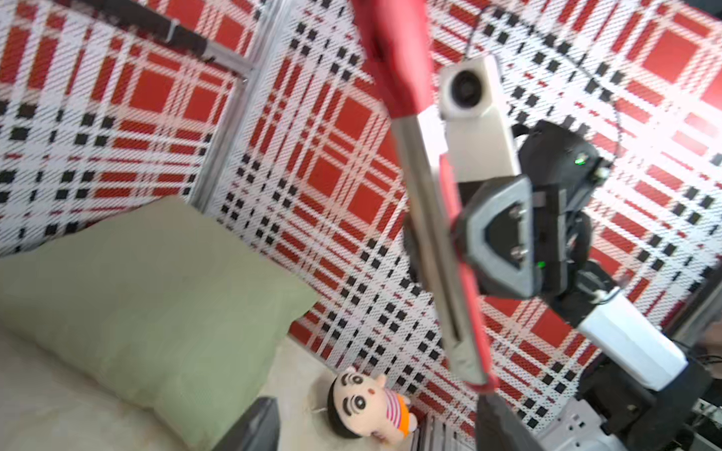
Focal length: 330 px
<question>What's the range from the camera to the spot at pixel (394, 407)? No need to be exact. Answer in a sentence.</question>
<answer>In camera coordinates, the spot at pixel (394, 407) has a depth of 650 millimeters.</answer>
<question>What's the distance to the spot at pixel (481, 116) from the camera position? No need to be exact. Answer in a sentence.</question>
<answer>From the viewpoint of this photo, the spot at pixel (481, 116) is 208 millimeters away.</answer>
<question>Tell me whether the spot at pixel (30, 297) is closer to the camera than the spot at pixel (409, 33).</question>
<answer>No.</answer>
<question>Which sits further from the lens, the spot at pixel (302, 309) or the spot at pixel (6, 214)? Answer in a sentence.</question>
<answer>Between the spot at pixel (6, 214) and the spot at pixel (302, 309), the one lying at greater depth is the spot at pixel (302, 309).</answer>
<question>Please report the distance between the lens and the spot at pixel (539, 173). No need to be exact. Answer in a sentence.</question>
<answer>The spot at pixel (539, 173) is at a depth of 267 millimeters.</answer>
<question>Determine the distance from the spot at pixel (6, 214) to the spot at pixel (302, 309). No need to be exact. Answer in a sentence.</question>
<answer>Measured point to point, the spot at pixel (6, 214) and the spot at pixel (302, 309) are 496 millimeters apart.</answer>
